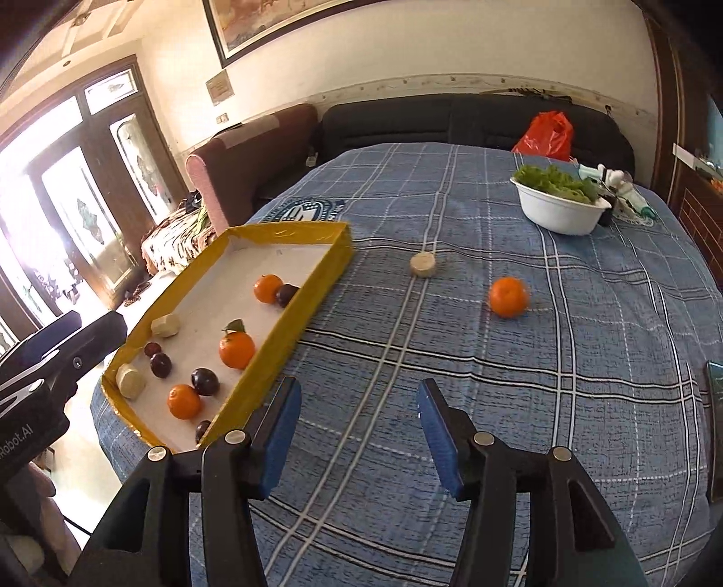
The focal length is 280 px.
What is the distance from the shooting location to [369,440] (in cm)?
18.6

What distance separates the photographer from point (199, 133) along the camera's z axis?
2.101 meters

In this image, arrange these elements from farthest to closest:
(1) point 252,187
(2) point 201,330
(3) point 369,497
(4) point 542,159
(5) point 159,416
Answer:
(1) point 252,187, (4) point 542,159, (2) point 201,330, (5) point 159,416, (3) point 369,497

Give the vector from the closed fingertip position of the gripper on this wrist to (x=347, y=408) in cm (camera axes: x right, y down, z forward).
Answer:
(-0.9, 4.0, 7.9)

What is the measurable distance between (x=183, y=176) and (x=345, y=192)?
324.1 cm

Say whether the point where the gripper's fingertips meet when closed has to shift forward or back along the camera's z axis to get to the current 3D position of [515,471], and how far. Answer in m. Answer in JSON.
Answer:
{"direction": "back", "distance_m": 0.072}

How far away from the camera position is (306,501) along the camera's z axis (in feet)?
0.521

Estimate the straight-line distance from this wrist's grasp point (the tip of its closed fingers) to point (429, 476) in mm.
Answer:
92

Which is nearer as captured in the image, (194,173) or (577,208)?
(577,208)

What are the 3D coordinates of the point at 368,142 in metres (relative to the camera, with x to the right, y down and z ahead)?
(0.065, -0.998, 1.417)

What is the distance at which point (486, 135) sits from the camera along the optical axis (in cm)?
108.7

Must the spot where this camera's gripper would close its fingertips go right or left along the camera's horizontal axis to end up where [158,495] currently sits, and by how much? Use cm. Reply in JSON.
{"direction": "left", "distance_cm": 5.0}

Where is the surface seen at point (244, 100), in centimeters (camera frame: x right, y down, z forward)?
(-95.3, -177.7, 168.8)

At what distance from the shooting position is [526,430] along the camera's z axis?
0.160 metres

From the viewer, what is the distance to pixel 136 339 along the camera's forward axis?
11.22 inches

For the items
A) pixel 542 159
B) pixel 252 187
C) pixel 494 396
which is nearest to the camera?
pixel 494 396

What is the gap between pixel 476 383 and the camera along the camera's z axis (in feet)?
0.650

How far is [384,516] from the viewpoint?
5.64 inches

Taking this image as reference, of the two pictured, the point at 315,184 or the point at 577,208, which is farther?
the point at 315,184

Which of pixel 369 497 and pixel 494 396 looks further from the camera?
pixel 494 396

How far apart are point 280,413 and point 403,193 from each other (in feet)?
1.476

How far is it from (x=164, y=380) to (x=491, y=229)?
450 mm

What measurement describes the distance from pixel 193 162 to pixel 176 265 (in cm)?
110.5

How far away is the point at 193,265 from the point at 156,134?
10.811ft

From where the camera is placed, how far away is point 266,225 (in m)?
0.386

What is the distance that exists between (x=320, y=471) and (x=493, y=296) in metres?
0.204

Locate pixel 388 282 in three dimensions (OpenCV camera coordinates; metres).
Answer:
(0.034, -0.031, 0.299)
